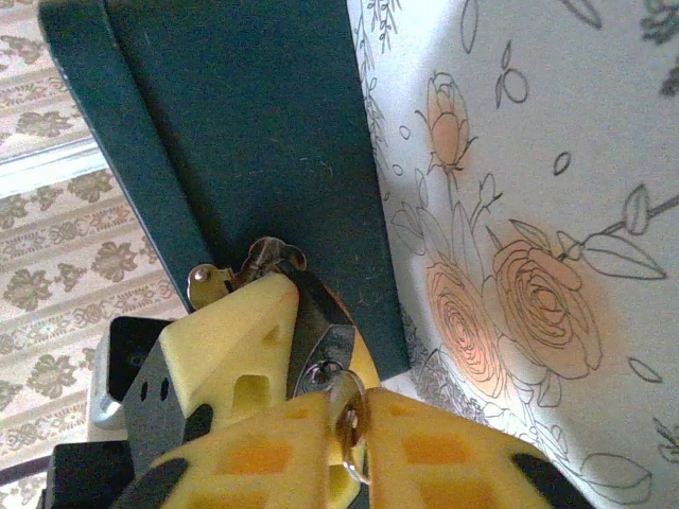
Given 20 centimeters, is the brass hasp at (213,282) nearer the camera than that? Reply YES or NO.

YES.

Given 9 centimeters, is the floral tabletop at (552,159) nearer the camera than that? Reply YES or NO.

YES.

Given 6 centimeters, is the key at (347,408) nearer the camera than that? Reply YES or NO.

NO.

Given 19 centimeters, is the point at (286,340) nearer the camera than that? Reply YES or NO.

YES.

